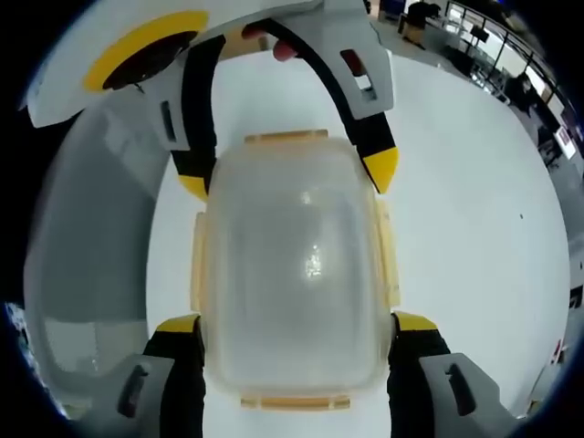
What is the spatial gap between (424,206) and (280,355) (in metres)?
0.202

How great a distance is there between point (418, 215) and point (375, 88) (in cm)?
16.2

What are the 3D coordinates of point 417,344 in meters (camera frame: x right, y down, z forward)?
(0.054, 0.052, 0.060)

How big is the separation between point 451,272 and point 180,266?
0.295 metres

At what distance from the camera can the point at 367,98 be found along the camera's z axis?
0.066 meters

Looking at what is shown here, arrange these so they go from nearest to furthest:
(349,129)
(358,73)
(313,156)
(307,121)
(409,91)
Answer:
(358,73) → (349,129) → (313,156) → (307,121) → (409,91)

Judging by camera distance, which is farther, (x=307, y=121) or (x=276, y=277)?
(x=307, y=121)

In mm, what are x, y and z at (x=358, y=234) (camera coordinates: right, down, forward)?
(44, 7, 130)

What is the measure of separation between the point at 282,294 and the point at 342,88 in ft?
0.395

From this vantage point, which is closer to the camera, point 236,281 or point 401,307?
point 236,281

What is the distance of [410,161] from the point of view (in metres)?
0.202

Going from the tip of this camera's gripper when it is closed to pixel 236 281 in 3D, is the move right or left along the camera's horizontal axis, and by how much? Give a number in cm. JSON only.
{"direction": "left", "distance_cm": 5.1}

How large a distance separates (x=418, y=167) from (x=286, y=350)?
240 millimetres

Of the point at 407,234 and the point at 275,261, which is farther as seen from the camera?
the point at 407,234

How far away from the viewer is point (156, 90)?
5.5cm

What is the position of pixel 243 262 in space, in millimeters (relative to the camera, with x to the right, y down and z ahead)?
(-36, 25, 127)

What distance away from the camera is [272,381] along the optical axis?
0.095 meters

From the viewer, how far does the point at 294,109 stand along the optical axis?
240mm

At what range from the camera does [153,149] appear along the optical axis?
0.727 ft

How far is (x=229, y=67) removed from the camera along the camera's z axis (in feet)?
1.056

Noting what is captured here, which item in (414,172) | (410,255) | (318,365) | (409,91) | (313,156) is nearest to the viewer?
(318,365)

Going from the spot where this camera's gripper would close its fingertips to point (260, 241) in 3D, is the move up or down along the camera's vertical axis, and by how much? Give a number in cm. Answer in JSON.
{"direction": "up", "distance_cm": 4.4}

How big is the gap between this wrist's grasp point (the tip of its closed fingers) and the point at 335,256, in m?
0.037

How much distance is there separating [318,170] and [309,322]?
0.107m

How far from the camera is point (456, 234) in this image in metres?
0.168

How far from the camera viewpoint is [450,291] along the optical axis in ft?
0.489

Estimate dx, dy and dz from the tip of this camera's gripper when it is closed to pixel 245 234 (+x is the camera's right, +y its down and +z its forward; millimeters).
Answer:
(-46, -49, 3)
